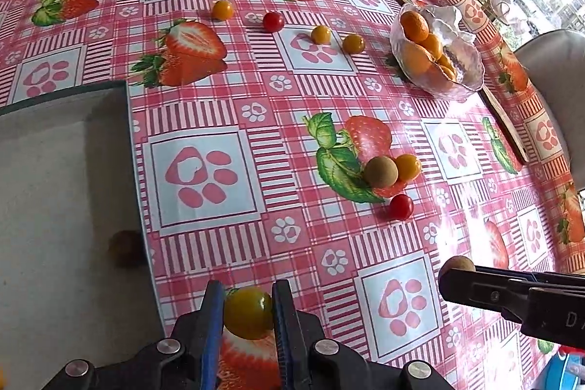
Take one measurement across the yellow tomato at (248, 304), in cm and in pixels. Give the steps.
True size ≈ 2.0 cm
Endpoints: (248, 286), (248, 339)
Size in the image = 339 − 286 = 53 px
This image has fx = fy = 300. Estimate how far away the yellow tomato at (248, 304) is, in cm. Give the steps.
Distance from the camera = focal length × true size / size in the image = 300 × 2.0 / 53 = 11.3 cm
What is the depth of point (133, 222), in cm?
18.2
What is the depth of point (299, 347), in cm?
7.6
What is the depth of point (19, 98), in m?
0.196
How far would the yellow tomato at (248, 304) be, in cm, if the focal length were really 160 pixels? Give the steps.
Distance from the camera = focal length × true size / size in the image = 160 × 2.0 / 53 = 6.0 cm
